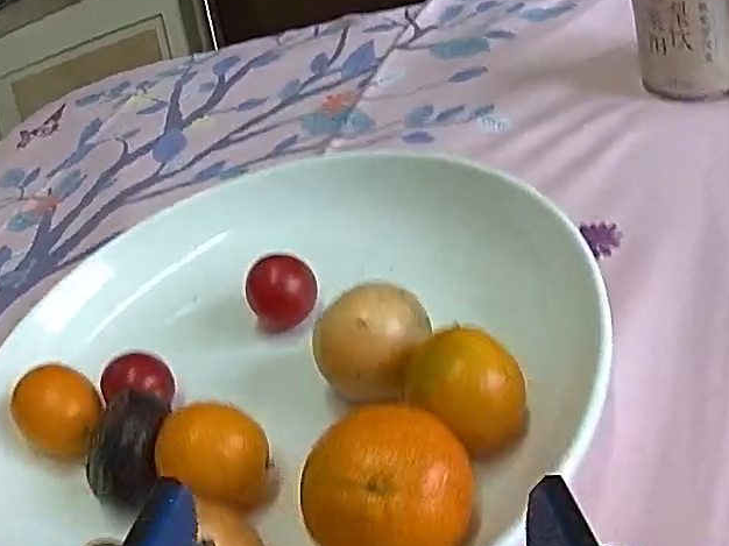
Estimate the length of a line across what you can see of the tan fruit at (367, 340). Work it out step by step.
Physical span ≈ 4.3 cm
Edge pixels: (340, 398), (395, 284)
Span in the image = √((395 − 340)² + (398 − 284)²) = 127 px
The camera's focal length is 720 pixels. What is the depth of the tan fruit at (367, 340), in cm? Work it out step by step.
Depth = focal length × physical span ÷ span in the image = 720 × 4.3 ÷ 127 = 24.4 cm
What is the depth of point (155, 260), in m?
0.341
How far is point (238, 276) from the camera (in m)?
0.335
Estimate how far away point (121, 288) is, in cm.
33.2
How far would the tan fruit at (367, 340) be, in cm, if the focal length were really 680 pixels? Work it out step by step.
Depth = focal length × physical span ÷ span in the image = 680 × 4.3 ÷ 127 = 23.0 cm
